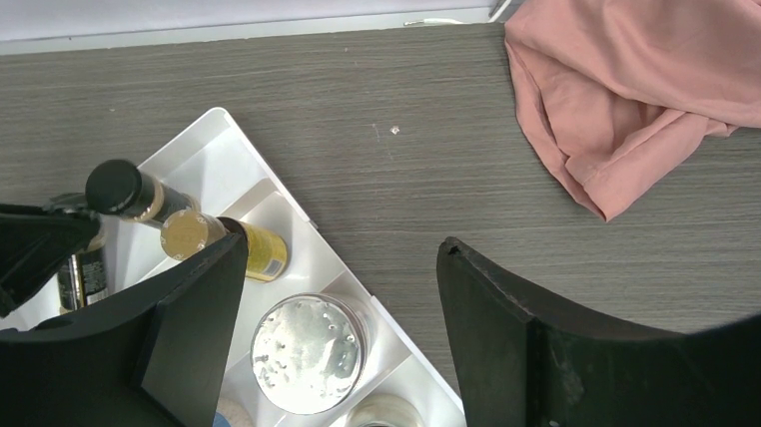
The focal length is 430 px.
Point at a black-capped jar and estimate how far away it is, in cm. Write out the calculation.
Location: (126, 193)
Endpoints: (136, 220), (148, 175)
Size in the image = √((148 - 136)² + (220 - 175)²) = 47 px
Physical size ≈ 3.4 cm
Distance from the camera = focal length · physical size / size in the image = 430 · 3.4 / 47 = 31.1 cm
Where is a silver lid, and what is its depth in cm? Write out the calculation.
Location: (309, 342)
Endpoints: (252, 354), (365, 354)
Size in the image = 365 - 252 = 113 px
Physical size ≈ 5.6 cm
Distance from the camera = focal length · physical size / size in the image = 430 · 5.6 / 113 = 21.3 cm
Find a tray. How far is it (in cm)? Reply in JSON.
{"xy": [209, 163], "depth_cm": 40.5}
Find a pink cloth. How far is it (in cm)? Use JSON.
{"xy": [641, 37], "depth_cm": 31.4}
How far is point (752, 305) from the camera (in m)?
0.331
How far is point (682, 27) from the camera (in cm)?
29.2
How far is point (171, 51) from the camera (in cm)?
44.1
